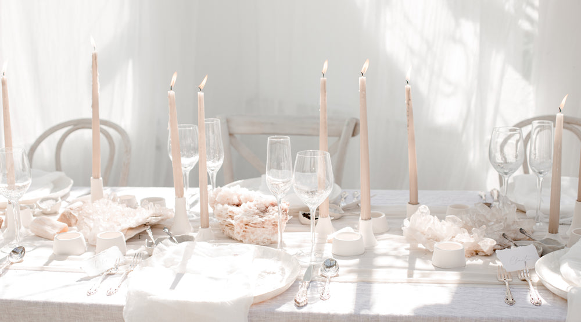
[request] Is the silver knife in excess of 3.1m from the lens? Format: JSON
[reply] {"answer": false}
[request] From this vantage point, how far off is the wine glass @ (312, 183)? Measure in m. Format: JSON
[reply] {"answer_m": 1.60}
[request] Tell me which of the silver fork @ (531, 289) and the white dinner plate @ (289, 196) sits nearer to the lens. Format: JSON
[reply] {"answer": "silver fork"}
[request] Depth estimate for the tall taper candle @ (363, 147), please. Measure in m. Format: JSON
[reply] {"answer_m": 1.71}
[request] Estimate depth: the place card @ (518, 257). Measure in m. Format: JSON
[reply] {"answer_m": 1.60}
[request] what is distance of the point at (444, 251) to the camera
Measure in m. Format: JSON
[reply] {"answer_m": 1.61}
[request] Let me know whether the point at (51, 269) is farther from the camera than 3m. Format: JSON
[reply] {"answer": false}
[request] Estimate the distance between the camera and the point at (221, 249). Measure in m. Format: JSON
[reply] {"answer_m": 1.65}
